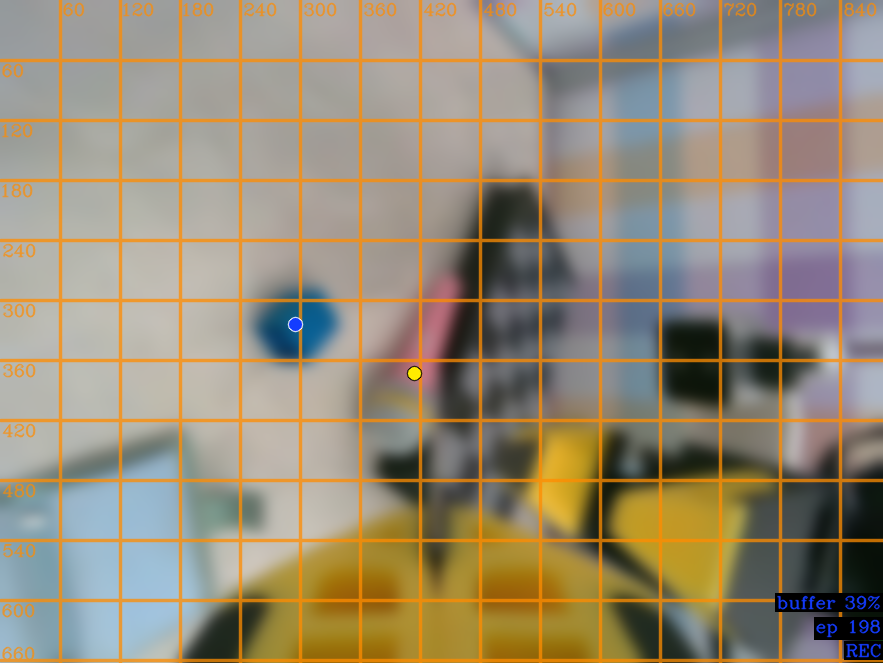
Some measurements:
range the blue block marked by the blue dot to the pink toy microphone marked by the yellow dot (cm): 12.6
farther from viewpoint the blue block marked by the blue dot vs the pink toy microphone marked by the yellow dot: pink toy microphone
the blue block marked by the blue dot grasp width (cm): 5.2
